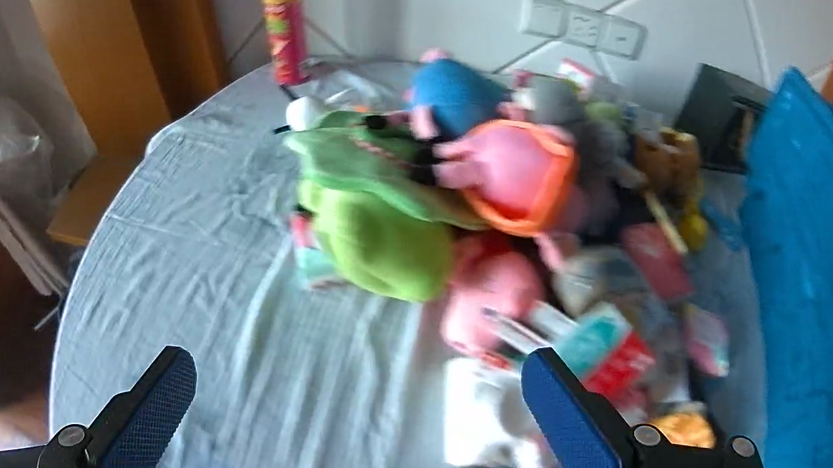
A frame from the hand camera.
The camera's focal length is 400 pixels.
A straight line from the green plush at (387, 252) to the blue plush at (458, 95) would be 17.7 centimeters long.
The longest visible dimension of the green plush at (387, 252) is 13.5 centimeters.
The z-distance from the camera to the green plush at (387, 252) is 32.4 centimeters.
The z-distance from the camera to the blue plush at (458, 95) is 37.1 centimeters.
